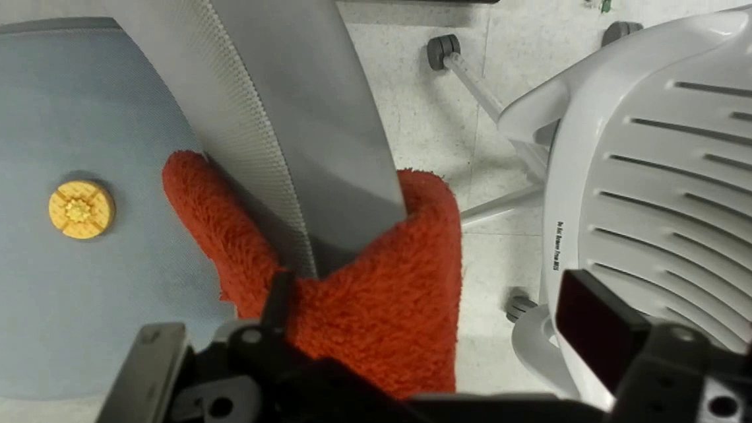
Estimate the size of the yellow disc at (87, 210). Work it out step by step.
Real size ≈ 7.4 cm
Edges: (49, 210), (113, 210)
Apparent size = 113 - 49 = 64 px
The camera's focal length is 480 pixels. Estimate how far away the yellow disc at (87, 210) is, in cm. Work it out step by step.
Depth = focal length · real size / apparent size = 480 · 7.4 / 64 = 55.5 cm
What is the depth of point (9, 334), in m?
0.631
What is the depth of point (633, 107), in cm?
45.9
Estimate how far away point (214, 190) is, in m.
0.272
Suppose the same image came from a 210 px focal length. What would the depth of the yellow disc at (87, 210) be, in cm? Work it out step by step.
Depth = focal length · real size / apparent size = 210 · 7.4 / 64 = 24.3 cm
